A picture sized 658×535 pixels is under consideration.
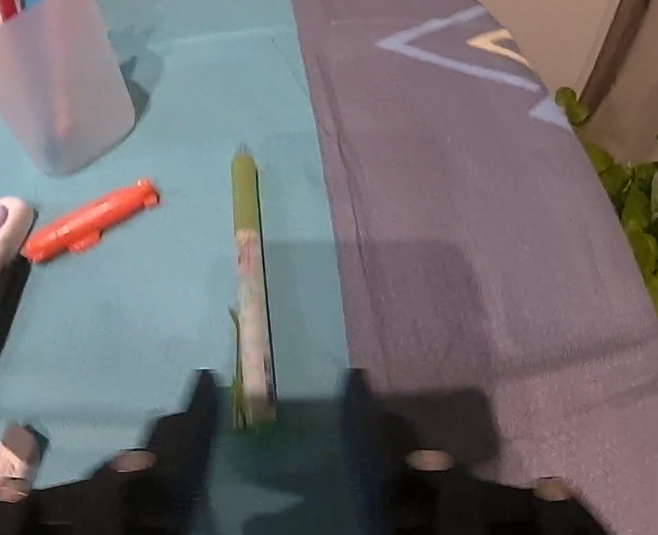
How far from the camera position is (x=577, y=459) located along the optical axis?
0.415ft

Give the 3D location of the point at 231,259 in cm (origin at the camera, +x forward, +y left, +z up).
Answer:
(16.7, 3.9, 0.3)

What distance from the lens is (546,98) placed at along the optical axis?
0.743ft

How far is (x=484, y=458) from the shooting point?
128 mm

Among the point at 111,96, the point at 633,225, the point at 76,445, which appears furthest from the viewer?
the point at 633,225

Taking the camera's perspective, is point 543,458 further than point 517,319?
No

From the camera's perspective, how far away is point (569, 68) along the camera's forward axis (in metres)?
0.615

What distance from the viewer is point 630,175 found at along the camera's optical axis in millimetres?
332

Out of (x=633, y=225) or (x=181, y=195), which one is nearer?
(x=181, y=195)

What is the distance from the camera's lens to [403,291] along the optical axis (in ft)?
0.531

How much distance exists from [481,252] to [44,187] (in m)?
0.220

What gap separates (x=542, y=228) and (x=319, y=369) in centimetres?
12.0

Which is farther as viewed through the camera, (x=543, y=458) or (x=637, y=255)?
(x=637, y=255)

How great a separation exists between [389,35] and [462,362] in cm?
21.5

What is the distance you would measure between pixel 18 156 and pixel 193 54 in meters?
0.130

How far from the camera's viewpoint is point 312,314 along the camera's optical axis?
0.513 feet

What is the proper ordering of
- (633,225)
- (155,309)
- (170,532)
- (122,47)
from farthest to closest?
(633,225), (122,47), (155,309), (170,532)

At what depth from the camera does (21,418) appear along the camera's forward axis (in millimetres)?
128

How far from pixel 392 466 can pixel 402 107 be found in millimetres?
189

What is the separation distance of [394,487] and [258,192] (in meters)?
0.142

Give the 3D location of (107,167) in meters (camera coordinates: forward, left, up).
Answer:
(0.193, 0.113, 0.052)

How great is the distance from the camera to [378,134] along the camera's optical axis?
0.670ft

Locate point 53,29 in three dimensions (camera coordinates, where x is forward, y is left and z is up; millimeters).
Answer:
(129, 112, 102)
